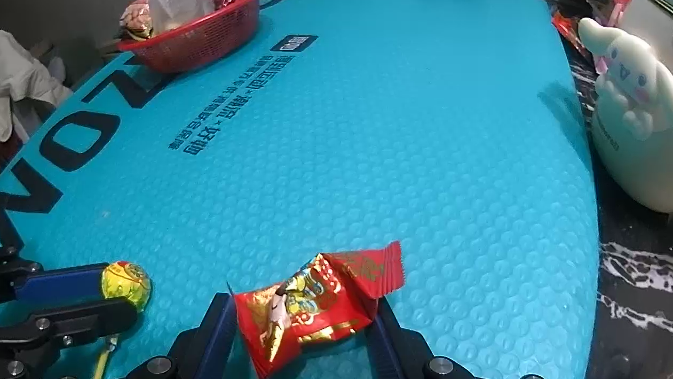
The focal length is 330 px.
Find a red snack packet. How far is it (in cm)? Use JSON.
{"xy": [329, 300], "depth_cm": 10.7}
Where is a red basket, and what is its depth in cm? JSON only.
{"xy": [190, 46], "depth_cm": 27.0}
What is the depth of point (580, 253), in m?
0.110
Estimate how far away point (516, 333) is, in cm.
10.4
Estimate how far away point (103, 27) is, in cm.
90.4
